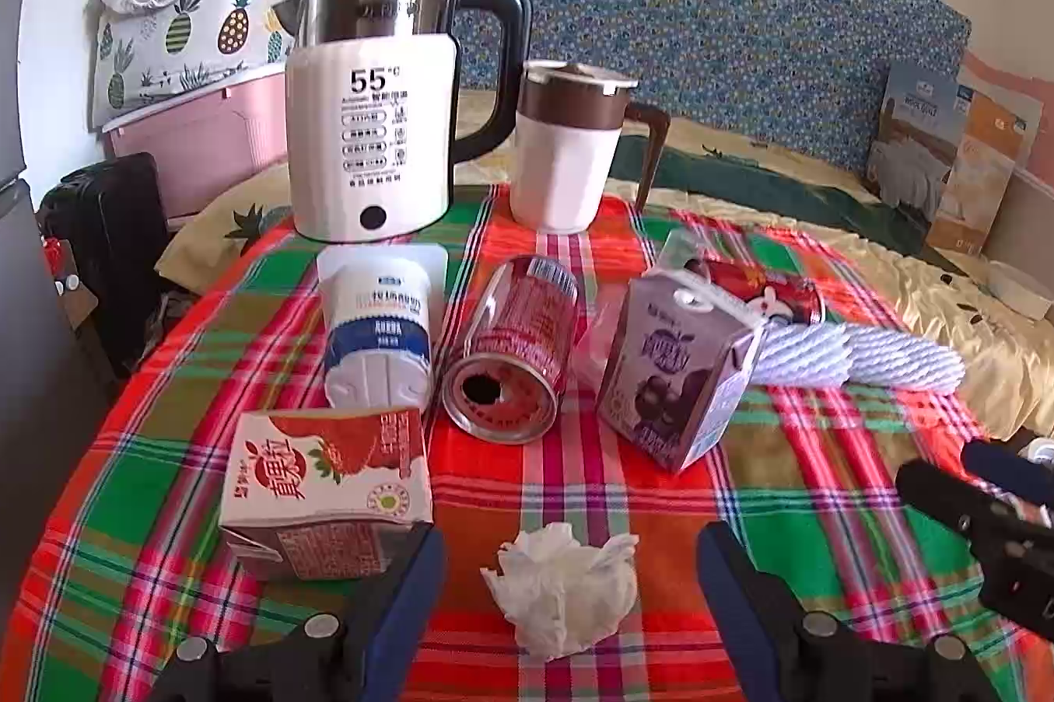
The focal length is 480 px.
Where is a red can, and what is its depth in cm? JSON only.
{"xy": [503, 378], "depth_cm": 18.5}
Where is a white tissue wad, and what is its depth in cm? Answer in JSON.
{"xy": [564, 595], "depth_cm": 12.9}
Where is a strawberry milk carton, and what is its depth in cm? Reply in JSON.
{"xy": [322, 497], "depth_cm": 13.4}
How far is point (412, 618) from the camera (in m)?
0.089
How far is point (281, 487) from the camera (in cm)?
13.1
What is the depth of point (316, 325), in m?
0.244
